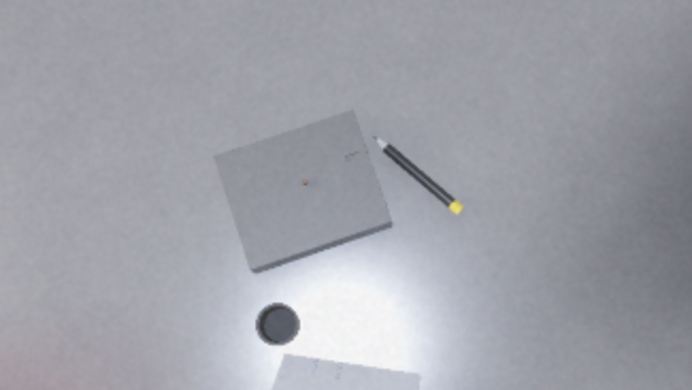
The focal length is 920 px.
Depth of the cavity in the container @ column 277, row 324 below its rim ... 23 mm
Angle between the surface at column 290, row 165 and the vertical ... 90 degrees
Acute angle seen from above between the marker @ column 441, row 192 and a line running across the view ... 42 degrees
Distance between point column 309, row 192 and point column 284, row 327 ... 132 mm
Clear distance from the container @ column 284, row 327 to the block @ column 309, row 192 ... 35 mm
